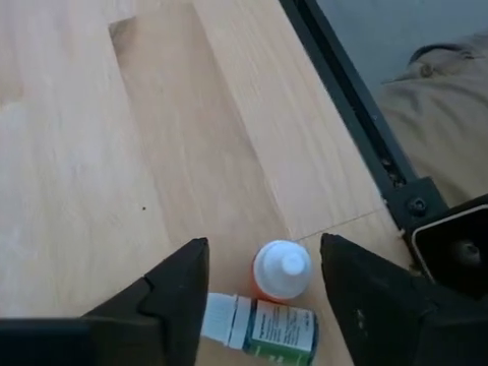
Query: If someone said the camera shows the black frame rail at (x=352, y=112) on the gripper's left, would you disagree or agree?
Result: disagree
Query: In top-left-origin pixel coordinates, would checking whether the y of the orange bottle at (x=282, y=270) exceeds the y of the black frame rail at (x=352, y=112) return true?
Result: yes
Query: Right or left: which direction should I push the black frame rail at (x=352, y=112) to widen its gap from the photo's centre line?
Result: right
